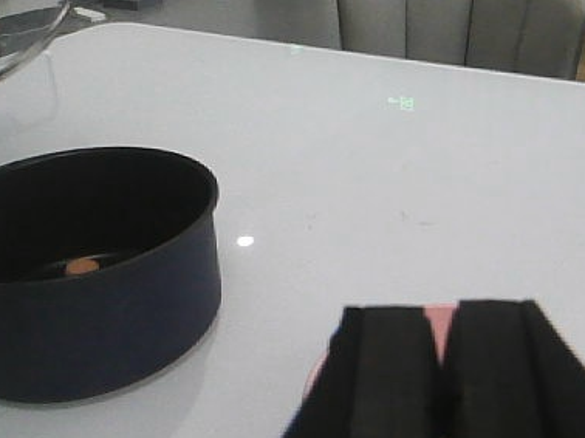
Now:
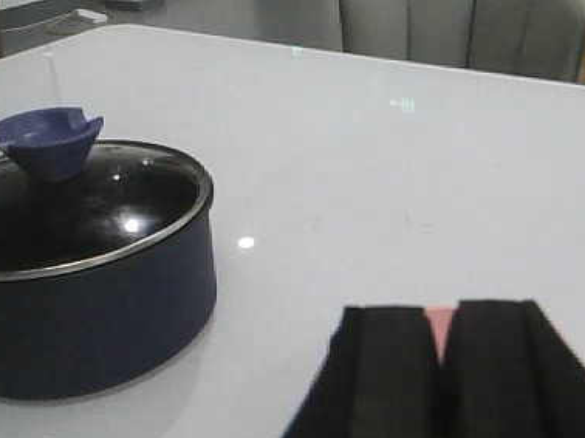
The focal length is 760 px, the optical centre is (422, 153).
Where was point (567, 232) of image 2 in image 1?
[565, 230]
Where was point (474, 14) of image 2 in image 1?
[472, 12]
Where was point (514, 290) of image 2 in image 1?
[514, 289]
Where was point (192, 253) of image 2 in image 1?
[195, 254]
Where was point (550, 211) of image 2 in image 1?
[548, 208]
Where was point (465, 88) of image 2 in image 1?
[463, 86]
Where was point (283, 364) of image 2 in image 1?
[281, 362]
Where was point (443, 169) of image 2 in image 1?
[441, 167]
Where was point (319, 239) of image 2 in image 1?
[317, 237]
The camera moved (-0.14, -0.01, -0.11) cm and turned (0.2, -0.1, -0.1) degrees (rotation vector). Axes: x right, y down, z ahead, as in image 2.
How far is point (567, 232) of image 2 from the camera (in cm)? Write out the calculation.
Match in image 1: (565, 230)
Lens distortion: small
Without the rotation = (565, 230) rotated by (-0.2, 0.1, 0.1) degrees = (566, 233)
Parallax in x = 566 - 567 = -1 px, too small to triangulate
Depth ≈ 61.1 cm
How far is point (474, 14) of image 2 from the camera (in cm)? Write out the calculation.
Match in image 1: (472, 12)
Lens distortion: small
Without the rotation = (472, 12) rotated by (-0.2, 0.1, 0.1) degrees = (474, 15)
Parallax in y = 15 - 14 = 1 px, too small to triangulate
Depth ≈ 147.3 cm
